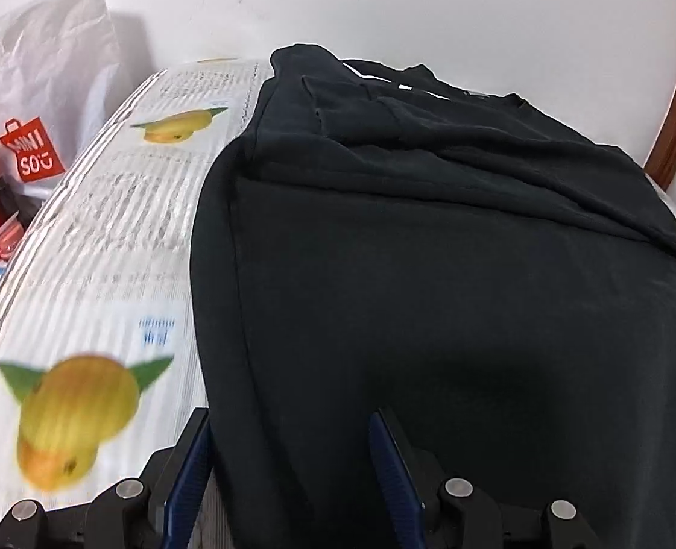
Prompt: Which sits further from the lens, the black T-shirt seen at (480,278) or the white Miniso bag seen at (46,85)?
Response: the white Miniso bag

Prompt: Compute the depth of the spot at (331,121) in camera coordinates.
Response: about 9.9 inches

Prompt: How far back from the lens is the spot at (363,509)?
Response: about 4.1 inches

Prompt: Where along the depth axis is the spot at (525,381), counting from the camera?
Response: about 5.9 inches

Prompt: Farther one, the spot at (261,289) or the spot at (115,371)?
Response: the spot at (261,289)

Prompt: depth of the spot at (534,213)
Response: about 9.6 inches

